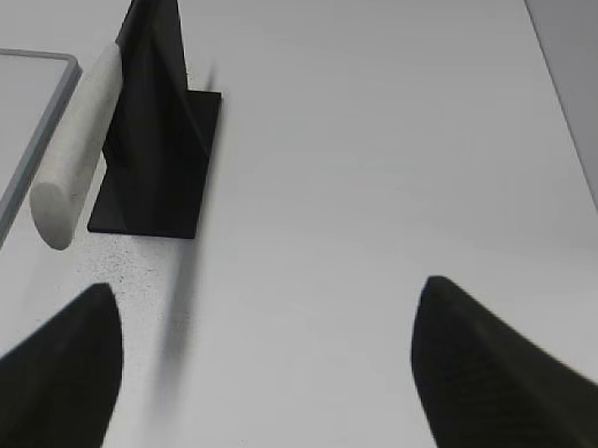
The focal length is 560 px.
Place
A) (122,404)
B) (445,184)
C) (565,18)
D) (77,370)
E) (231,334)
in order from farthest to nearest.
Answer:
(565,18)
(445,184)
(231,334)
(122,404)
(77,370)

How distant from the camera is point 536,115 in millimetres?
508

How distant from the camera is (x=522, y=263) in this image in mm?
418

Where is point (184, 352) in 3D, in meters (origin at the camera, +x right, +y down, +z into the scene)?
(-0.073, 0.082, 0.361)

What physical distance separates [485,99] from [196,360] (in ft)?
1.136

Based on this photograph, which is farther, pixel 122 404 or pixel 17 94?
pixel 17 94

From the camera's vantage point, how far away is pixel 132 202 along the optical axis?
1.244ft

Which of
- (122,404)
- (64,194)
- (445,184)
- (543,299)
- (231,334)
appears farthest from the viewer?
(445,184)

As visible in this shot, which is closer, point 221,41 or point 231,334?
point 231,334

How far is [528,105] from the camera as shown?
51.5cm

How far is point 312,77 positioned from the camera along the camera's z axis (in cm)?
52.2

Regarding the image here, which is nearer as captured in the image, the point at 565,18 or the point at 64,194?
the point at 64,194

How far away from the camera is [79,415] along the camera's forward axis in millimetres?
96

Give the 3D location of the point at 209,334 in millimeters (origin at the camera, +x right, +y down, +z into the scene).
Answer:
(-58, 72, 369)

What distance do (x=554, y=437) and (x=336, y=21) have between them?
1.807 ft

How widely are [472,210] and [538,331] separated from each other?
10.2 centimetres

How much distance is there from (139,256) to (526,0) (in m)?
0.492

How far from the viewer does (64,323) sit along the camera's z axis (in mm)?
98

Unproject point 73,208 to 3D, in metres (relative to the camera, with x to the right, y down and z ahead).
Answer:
(-0.102, -0.007, 0.251)

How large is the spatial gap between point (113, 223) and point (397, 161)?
231 mm

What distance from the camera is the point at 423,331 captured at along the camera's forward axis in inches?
4.60

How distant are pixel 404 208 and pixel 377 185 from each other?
0.029 m

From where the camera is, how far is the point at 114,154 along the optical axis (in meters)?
0.342
